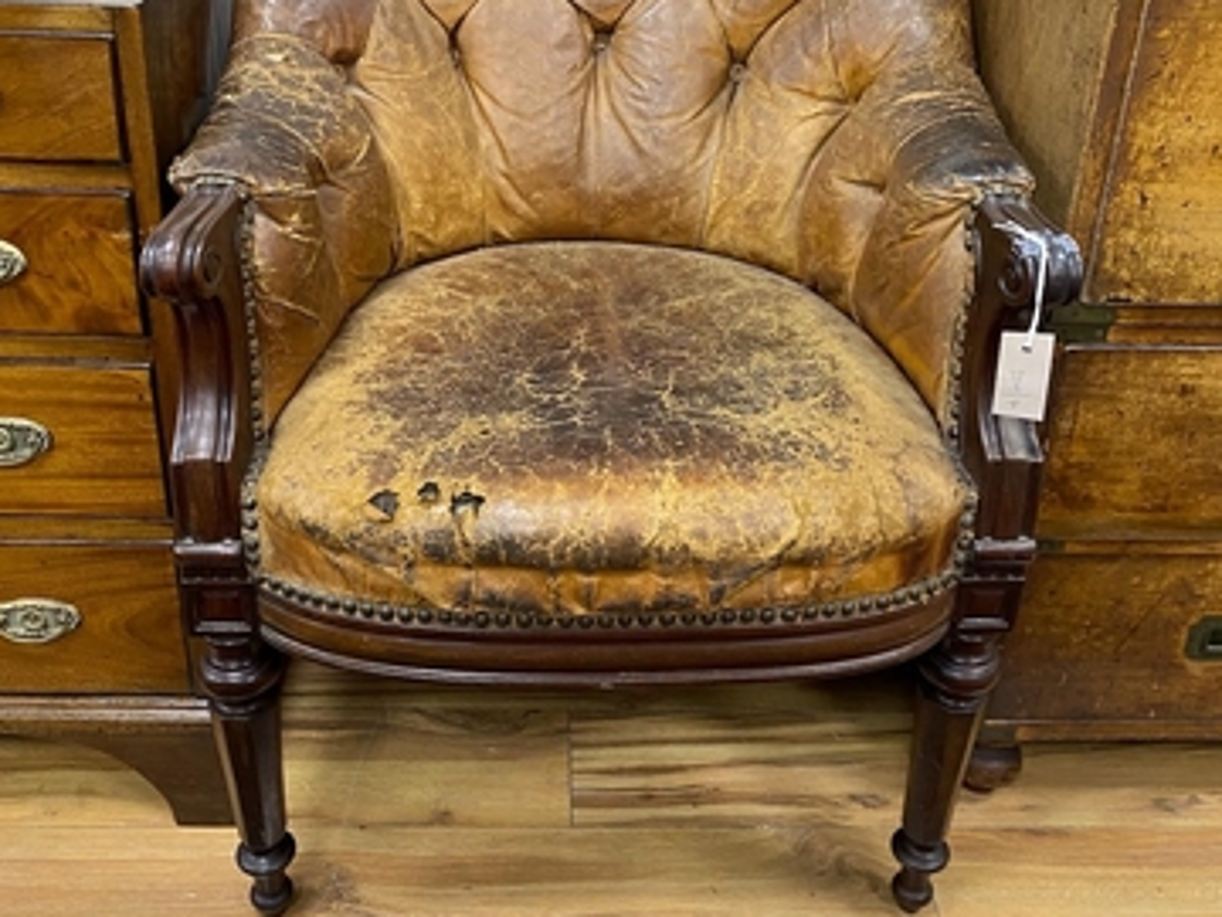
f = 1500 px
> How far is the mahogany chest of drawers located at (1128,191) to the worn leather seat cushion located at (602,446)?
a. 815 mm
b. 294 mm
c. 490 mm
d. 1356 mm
c.
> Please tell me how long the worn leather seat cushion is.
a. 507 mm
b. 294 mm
a.
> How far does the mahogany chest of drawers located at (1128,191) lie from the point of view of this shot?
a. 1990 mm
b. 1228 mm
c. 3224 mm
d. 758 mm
b.
